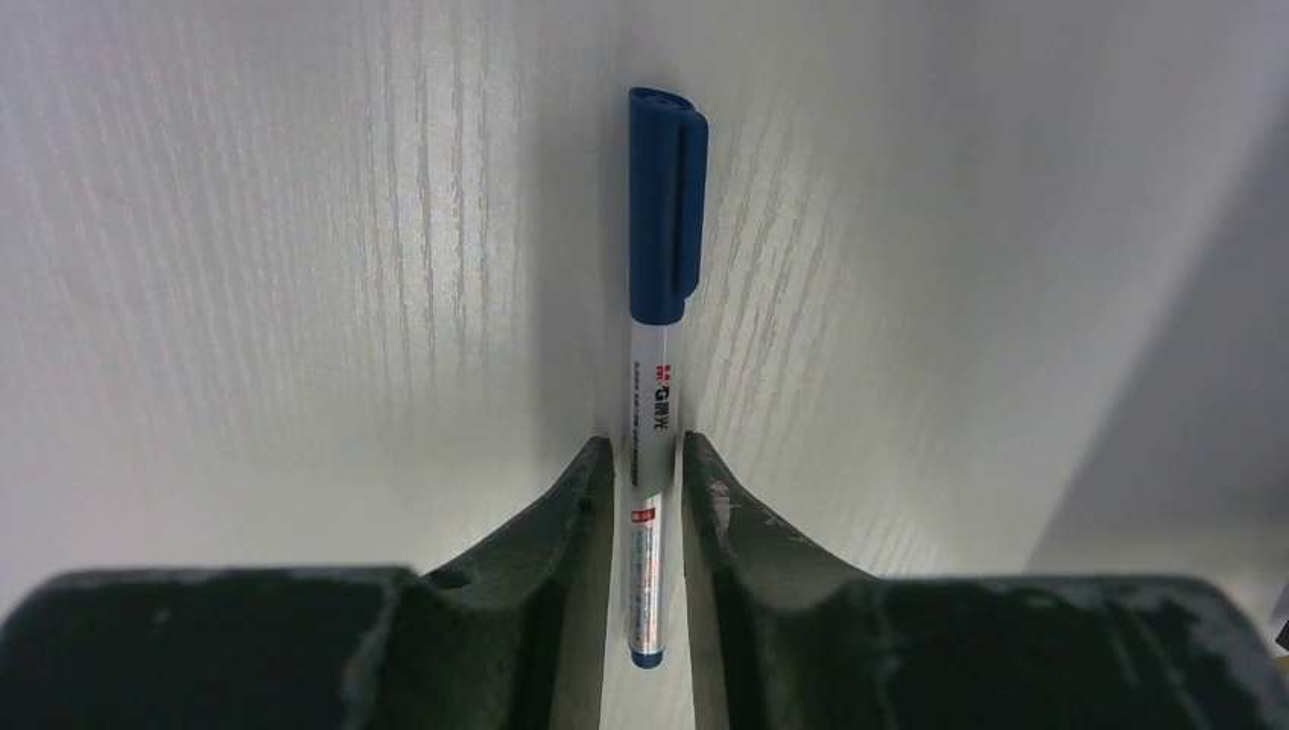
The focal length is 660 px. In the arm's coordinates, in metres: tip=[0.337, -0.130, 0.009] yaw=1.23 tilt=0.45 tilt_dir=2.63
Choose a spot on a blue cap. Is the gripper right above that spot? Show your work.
Blue cap: pixel (669, 128)
Spot straight below the gripper: (646, 449)
Error right in the picture ≈ 0.004 m
Error up in the picture ≈ 0.069 m
Picture right, in the arm's axes = (cos(yaw), sin(yaw)) = (cos(1.23), sin(1.23)) = (0.334, 0.942)
Picture up, in the arm's axes = (-sin(yaw), cos(yaw)) = (-0.942, 0.334)
Move = error right × picture right + error up × picture up = 0.004 × (0.334, 0.942) + 0.069 × (-0.942, 0.334) = (-0.064, 0.027) m
Goal = tip + move = (0.337, -0.130) + (-0.064, 0.027) = (0.273, -0.103) m
Distance to move = √((-0.064)² + 0.027²) = 0.069 m
Lined up (within 0.02 m)? 0.069 ≥ 0.02, so no
